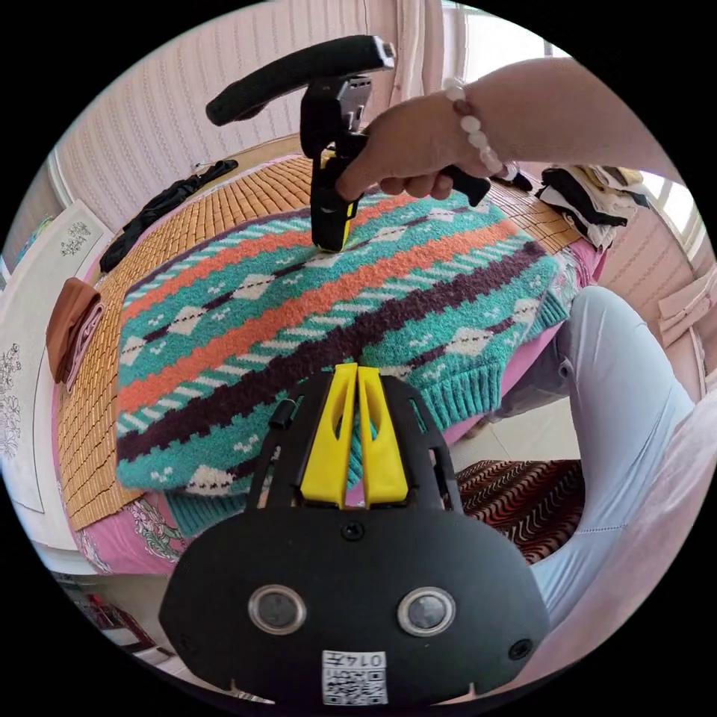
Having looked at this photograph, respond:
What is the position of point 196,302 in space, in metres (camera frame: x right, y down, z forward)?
(-0.159, -0.062, 0.160)

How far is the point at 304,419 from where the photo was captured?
85 millimetres

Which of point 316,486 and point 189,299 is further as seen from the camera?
point 189,299

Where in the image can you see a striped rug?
[523, 500]

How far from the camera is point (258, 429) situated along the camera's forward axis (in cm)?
13.1

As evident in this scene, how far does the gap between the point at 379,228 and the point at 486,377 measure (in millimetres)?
182

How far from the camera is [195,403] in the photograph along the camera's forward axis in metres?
0.13

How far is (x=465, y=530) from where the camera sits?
4.4cm

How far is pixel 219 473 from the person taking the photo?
0.12 m

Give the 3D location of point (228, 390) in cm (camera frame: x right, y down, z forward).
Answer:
(-9.9, 1.8, 13.8)

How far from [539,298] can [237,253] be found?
0.33 meters

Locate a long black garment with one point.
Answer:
(160, 205)

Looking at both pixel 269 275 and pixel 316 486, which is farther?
pixel 269 275

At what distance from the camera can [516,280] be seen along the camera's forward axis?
17.9 centimetres

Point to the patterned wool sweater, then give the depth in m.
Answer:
(299, 314), 0.162 m

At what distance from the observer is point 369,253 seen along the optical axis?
0.18m

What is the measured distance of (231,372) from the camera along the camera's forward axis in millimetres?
143

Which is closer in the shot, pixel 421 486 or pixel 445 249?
pixel 421 486

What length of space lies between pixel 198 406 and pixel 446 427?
0.19m

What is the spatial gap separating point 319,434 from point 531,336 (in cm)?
22.7

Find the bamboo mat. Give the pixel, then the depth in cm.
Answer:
(246, 194), 37.7 cm
